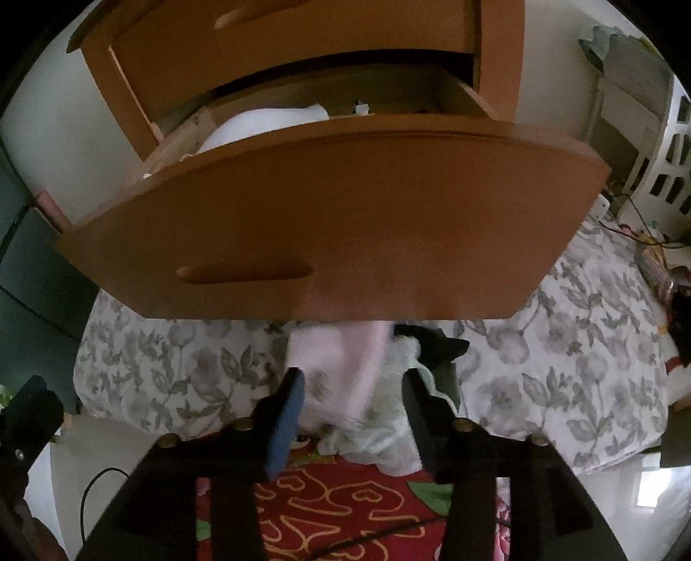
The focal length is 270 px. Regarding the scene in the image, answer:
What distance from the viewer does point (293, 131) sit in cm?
7.9

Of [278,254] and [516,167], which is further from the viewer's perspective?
[278,254]

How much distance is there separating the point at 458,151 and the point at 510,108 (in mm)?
225

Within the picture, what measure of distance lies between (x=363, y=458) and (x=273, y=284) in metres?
0.15

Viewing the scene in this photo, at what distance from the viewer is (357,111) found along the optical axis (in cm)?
22.5

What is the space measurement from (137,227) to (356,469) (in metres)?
0.23

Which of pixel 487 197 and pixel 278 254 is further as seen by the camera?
pixel 278 254

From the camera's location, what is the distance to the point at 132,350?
371mm

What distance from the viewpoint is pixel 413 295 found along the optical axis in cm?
16.2

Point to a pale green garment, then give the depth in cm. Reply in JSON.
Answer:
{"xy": [388, 431], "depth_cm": 18.6}

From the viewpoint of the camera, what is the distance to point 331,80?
26.5 cm

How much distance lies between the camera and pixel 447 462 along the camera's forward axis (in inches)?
2.40

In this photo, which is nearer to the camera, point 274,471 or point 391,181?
point 274,471

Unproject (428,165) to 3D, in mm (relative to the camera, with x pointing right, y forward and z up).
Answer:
(28, 82, 49)

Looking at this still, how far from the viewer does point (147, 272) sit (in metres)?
0.15

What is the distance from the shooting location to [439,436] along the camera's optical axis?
0.232 feet

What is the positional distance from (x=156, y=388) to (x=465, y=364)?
45.9 cm

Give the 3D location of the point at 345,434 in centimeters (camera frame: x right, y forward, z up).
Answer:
(-0.4, 19.4, -10.5)
